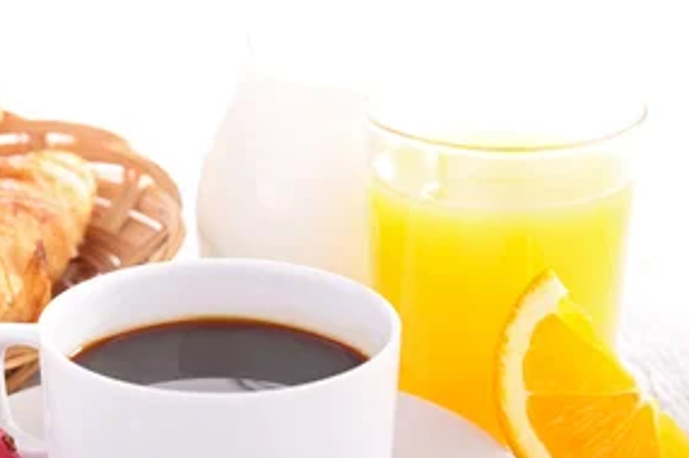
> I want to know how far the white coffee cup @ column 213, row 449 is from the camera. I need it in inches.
Depth: 23.9 in.
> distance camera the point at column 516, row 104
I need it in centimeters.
I'd say 76.6 cm.
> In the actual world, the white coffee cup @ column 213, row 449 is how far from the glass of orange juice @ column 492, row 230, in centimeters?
Looks like 15.2 cm.
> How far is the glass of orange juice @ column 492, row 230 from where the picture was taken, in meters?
That's 0.722 m.
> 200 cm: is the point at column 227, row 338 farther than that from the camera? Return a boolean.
false
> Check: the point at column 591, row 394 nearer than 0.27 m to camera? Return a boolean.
false
